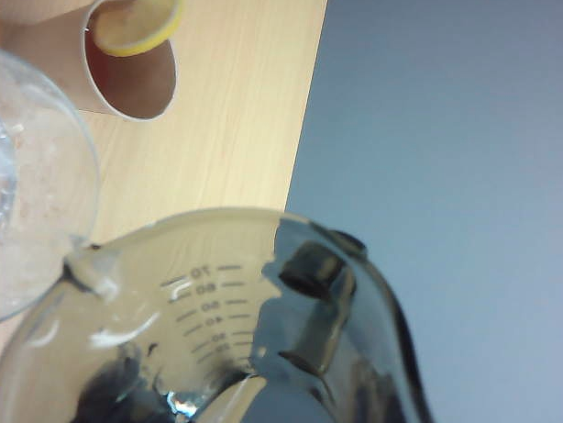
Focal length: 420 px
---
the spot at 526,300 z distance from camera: 0.51 m
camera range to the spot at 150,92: 0.30 m
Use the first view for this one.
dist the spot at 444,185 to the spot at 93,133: 0.45 m
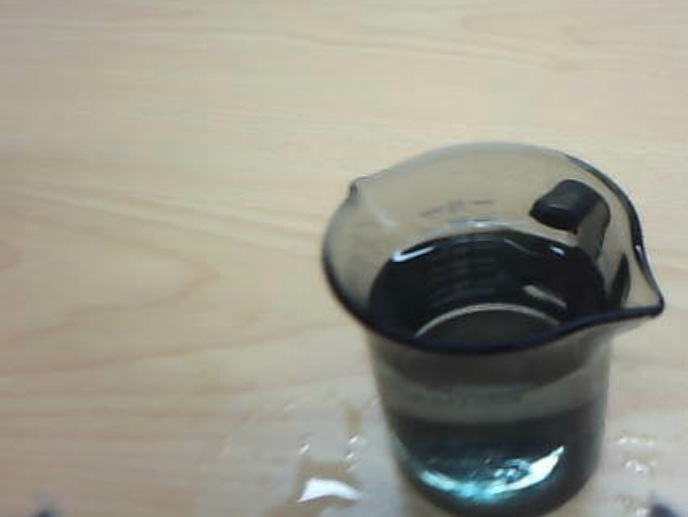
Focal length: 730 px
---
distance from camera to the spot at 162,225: 0.26 m
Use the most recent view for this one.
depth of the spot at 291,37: 0.36 m
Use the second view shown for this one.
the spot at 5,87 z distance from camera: 0.37 m
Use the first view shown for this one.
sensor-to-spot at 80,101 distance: 0.26 m
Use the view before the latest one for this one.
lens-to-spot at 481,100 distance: 0.58 m
